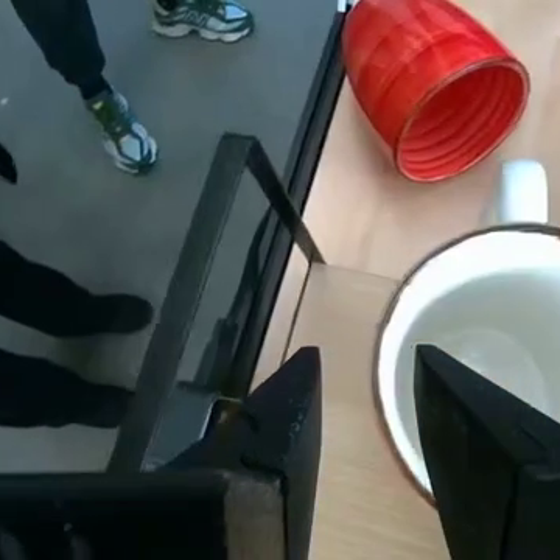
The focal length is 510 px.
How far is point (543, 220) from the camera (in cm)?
16.9
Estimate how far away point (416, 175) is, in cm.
31.9
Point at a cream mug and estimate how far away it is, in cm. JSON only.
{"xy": [535, 304], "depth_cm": 15.9}
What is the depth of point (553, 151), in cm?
33.1
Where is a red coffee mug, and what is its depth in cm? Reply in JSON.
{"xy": [439, 78], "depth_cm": 25.6}
